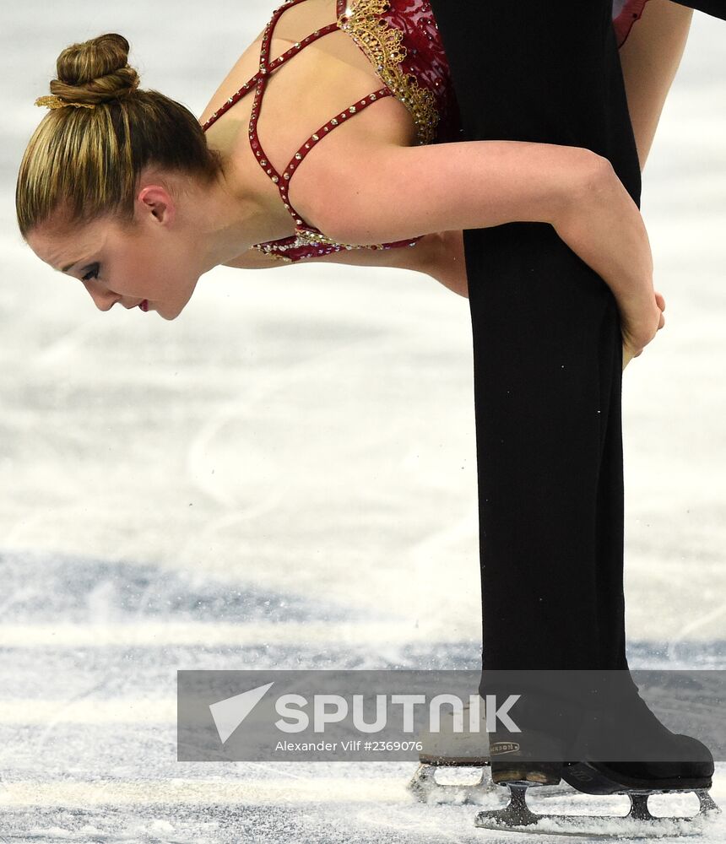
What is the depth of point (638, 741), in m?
10.536
